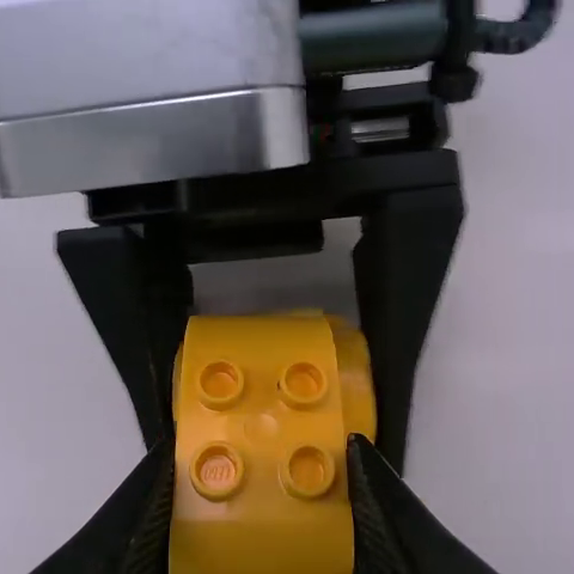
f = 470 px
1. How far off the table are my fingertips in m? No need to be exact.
The drop is 0.05 m.
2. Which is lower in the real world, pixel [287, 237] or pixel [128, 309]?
It's pixel [287, 237].
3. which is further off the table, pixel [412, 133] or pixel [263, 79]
It's pixel [263, 79].
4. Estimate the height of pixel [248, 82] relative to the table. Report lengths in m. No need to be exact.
It's 0.11 m up.
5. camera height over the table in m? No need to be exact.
The camera is at 0.15 m.
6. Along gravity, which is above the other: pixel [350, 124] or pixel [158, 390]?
It's pixel [350, 124].
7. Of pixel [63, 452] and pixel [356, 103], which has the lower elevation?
It's pixel [63, 452].
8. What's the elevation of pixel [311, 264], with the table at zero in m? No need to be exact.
Its height is 0.00 m.
